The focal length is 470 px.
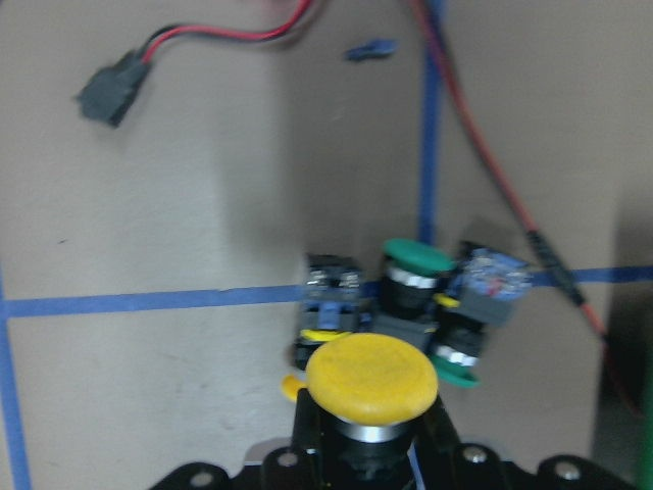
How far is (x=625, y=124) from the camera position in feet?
0.921

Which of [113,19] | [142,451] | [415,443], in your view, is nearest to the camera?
[415,443]

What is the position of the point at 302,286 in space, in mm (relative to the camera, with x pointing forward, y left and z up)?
(277, 16, -23)

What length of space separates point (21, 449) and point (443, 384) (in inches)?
10.11

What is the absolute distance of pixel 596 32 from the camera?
0.877 feet

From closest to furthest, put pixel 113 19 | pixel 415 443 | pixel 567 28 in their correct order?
pixel 415 443, pixel 113 19, pixel 567 28

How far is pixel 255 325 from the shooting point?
0.913 feet

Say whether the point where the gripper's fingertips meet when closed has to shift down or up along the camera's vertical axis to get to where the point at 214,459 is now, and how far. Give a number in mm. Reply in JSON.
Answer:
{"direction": "down", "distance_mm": 74}

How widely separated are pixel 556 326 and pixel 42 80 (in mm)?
326

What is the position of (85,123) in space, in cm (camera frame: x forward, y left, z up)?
(24.6, 12.7, 6.4)

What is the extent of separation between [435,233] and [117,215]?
17.9 cm

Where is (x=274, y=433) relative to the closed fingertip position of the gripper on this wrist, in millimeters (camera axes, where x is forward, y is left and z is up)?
(133, 46, -58)

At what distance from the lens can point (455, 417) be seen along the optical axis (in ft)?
1.007

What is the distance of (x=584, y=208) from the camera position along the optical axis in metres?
0.288

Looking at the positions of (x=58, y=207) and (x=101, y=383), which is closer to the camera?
(x=58, y=207)

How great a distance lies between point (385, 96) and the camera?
0.261 meters

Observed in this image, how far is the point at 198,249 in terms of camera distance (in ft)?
0.872

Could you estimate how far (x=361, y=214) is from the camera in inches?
10.76

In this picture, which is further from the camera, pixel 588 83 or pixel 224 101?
pixel 588 83

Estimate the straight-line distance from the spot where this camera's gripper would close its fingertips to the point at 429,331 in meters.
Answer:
0.110

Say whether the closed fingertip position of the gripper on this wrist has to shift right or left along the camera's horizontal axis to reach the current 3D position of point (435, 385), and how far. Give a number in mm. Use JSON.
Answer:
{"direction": "right", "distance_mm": 19}

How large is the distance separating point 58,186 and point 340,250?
0.156 m

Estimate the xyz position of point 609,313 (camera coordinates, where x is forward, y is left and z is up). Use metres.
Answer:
(0.304, -0.180, -0.043)

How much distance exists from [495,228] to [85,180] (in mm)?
233

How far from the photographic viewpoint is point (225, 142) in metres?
0.256

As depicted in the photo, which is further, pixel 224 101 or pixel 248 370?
pixel 248 370

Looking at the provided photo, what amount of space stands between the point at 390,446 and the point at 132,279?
0.187 meters
